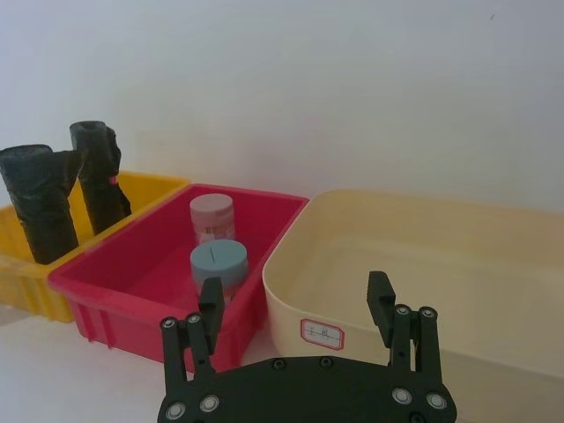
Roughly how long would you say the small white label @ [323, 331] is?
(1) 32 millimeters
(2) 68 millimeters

(1)

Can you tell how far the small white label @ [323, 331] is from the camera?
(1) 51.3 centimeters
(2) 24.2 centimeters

(2)

